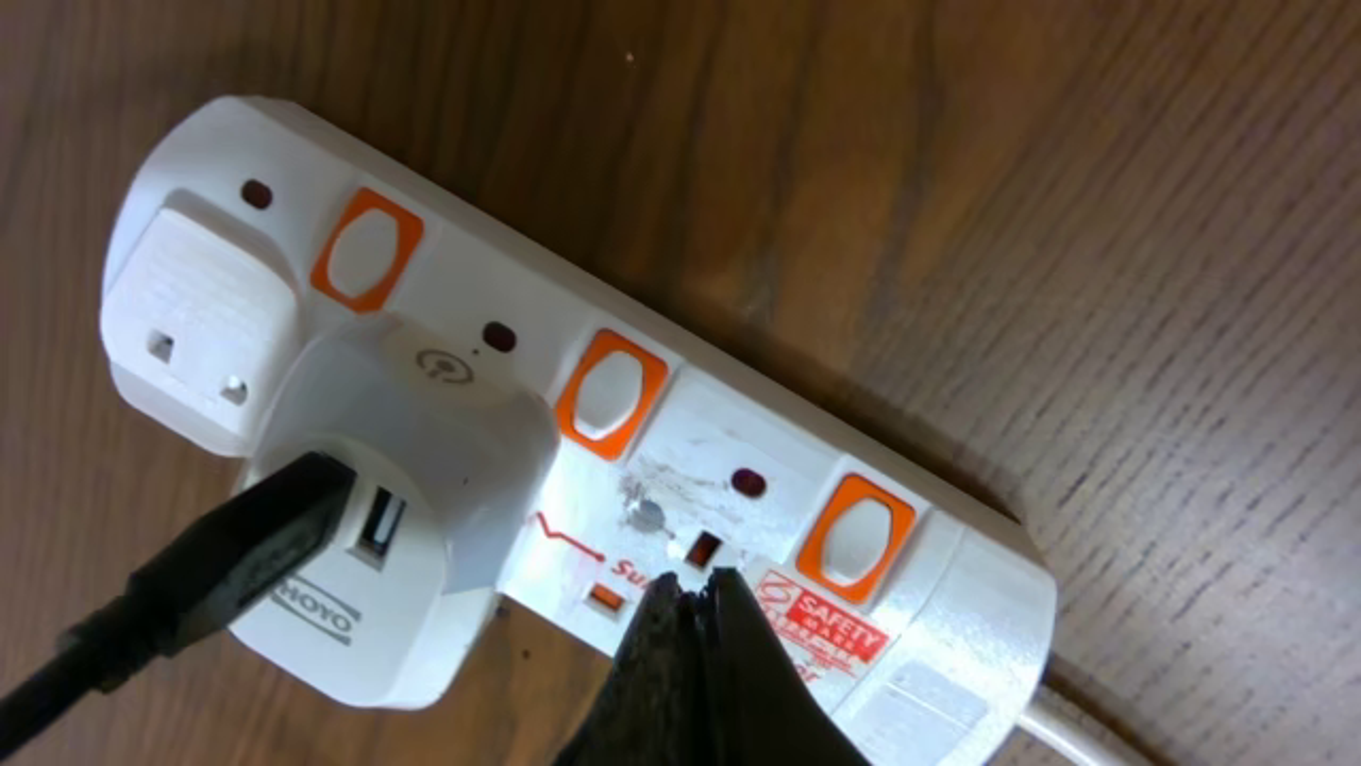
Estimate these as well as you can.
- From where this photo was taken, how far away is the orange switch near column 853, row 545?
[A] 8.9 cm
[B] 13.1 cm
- B
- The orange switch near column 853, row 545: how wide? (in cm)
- 1.6 cm
